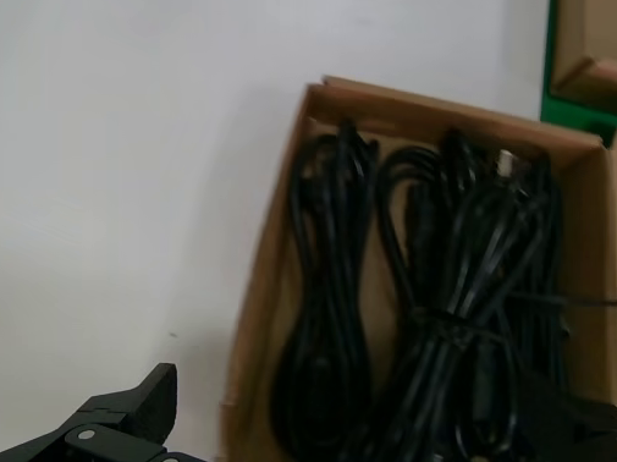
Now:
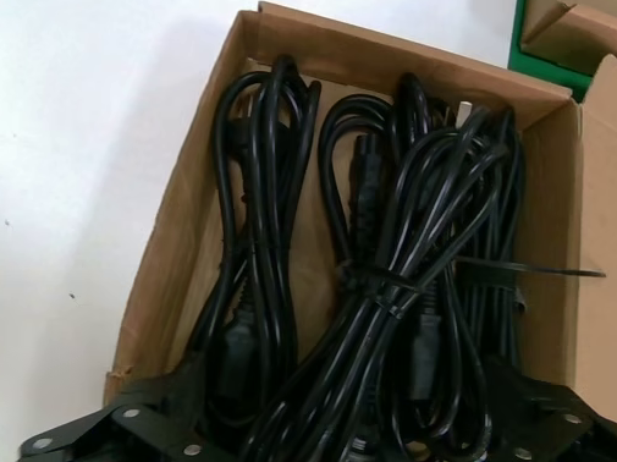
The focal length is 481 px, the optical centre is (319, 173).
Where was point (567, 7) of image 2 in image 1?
[592, 61]
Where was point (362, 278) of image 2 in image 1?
[429, 318]
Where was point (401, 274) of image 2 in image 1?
[462, 316]
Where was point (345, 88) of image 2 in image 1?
[397, 140]
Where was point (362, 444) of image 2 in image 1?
[440, 459]
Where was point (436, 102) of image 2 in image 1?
[478, 150]
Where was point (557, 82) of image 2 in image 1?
[587, 127]
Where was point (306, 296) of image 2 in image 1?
[372, 328]
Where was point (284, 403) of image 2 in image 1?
[366, 426]
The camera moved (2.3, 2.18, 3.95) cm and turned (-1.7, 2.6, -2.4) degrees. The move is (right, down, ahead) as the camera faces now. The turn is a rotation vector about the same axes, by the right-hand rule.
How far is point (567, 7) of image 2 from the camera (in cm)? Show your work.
Same point in image 1: (592, 61)
Lens distortion: small
With the camera's turn undone = (592, 61) rotated by (1.7, -2.6, 2.4) degrees = (570, 60)
Disparity in y = 60 − 7 = 53 px
Pixels from centre = 60 − 173 = -113 px
Depth = (focal length × move down − pixels from centre × move ahead) ÷ disparity = (481 × 2.18 − (-113) × 3.95) ÷ 53 = (1048.58 − (-446.35)) ÷ 53 = 1494.93 ÷ 53 = 28.2 cm
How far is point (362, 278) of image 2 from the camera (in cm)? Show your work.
Same point in image 1: (429, 318)
Lens distortion: small
With the camera's turn undone = (429, 318) rotated by (1.7, -2.6, 2.4) degrees = (400, 305)
Disparity in x = 400 − 362 = 38 px
Pixels from centre = 400 − 319 = 81 px
Depth = (focal length × move right − pixels from centre × move ahead) ÷ disparity = (481 × 2.3 − 81 × 3.95) ÷ 38 = (1106.3 − 319.95) ÷ 38 = 786.35 ÷ 38 = 20.7 cm
